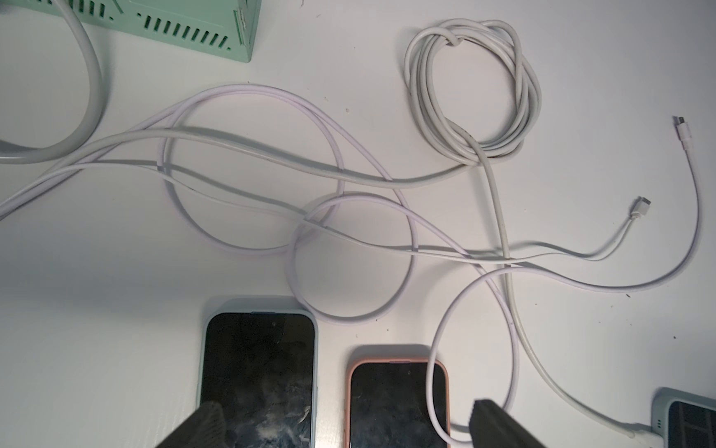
Operator: The spot at (33, 428): more than 94 millimeters from the lens or not? True or false?
Robot: true
Operator: Is the spot at (472, 289) nearer to the camera than the spot at (560, 179), or the other way round? Answer in a sentence.
Robot: The spot at (560, 179) and the spot at (472, 289) differ in depth, and the closer of them is the spot at (472, 289).
Operator: Please give distance of the spot at (472, 289) from the spot at (560, 179). Answer in a sentence.
Robot: The segment joining the spot at (472, 289) and the spot at (560, 179) has a length of 136 millimeters.
Operator: How far off is the spot at (231, 439) from whoever took this picture? Answer in a sentence.
Robot: The photo places the spot at (231, 439) at a depth of 160 millimeters.
Operator: How far is the spot at (272, 158) from me, looking through this camera? Answer in a sentence.
Robot: The z-distance from the camera to the spot at (272, 158) is 209 millimeters.
Operator: Say the depth of the spot at (210, 169). Answer in a sentence.
Robot: The distance between the lens and the spot at (210, 169) is 199 millimeters.
Operator: Find the distance between the spot at (112, 202) and the camera. Answer in a sentence.
Robot: In this image, the depth of the spot at (112, 202) is roughly 181 millimeters.
